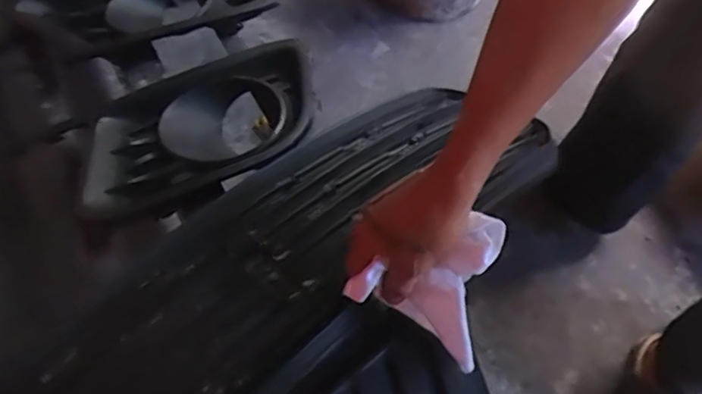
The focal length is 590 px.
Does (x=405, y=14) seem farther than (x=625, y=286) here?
Yes

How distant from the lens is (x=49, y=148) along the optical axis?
2.121 feet

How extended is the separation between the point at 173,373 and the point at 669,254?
0.818 meters

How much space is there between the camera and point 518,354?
0.915m

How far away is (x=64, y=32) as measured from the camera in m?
0.759

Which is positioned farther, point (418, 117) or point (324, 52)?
point (324, 52)

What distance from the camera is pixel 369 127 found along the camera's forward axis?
2.257 ft

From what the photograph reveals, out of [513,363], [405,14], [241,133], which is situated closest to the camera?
[513,363]

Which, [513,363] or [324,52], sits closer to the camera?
[513,363]

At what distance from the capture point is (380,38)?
1.334 meters

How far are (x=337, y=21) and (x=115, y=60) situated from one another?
26.65 inches

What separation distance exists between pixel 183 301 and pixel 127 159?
195 mm

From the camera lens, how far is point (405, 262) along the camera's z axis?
471mm

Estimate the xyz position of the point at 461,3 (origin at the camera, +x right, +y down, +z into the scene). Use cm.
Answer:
(23.5, -41.2, 125.2)

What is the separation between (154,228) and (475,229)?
355mm

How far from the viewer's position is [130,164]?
645 mm

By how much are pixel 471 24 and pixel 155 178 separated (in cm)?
81.1

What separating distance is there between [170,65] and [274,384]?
0.864m

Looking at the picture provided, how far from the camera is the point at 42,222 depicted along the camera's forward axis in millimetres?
1190

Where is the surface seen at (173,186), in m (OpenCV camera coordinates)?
(-0.186, -0.012, 0.617)

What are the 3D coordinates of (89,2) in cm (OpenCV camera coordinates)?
(-35.9, -26.6, 80.6)

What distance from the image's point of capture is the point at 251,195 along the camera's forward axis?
611mm

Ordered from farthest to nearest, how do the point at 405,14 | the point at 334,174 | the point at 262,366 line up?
the point at 405,14, the point at 334,174, the point at 262,366
